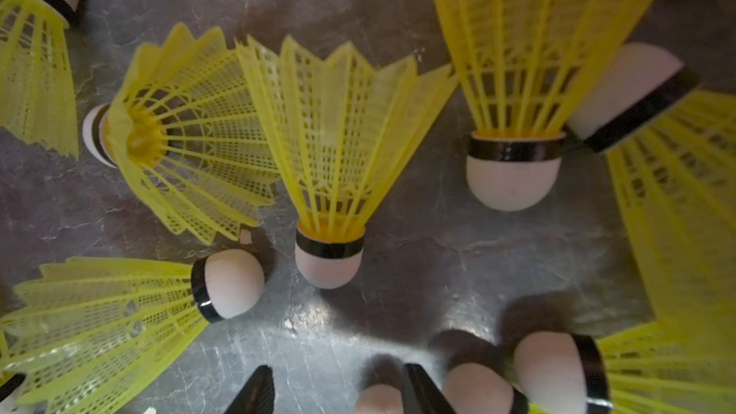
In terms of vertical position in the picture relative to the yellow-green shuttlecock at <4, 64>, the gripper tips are further down.
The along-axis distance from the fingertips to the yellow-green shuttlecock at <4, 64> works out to 5.4 cm.
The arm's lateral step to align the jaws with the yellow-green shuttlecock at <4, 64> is 12.4 cm left.
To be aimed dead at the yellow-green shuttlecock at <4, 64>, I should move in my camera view up.
